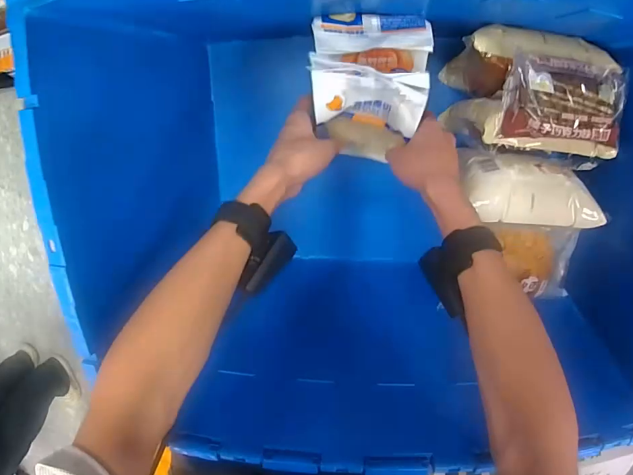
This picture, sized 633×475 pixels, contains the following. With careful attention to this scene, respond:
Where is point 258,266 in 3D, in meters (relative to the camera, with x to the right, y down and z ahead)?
(-0.054, 0.028, 0.387)

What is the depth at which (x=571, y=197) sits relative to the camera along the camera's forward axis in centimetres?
41.6

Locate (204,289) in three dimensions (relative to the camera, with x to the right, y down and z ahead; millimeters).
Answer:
(-85, 40, 309)

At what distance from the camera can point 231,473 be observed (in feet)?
1.427

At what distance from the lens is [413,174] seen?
0.389 metres

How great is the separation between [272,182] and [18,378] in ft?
6.116

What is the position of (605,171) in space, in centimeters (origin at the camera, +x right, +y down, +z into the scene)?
(34.8, -7.2, 40.2)

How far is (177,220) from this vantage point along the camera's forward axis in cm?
50.4

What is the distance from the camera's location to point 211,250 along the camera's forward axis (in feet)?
1.065

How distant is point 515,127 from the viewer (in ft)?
1.263

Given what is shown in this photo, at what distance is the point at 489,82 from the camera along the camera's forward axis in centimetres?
41.8

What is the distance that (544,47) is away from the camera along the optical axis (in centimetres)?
36.2

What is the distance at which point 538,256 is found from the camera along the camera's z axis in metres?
0.478

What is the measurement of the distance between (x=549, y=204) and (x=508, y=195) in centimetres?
5.5

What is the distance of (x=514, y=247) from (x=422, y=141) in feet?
0.634
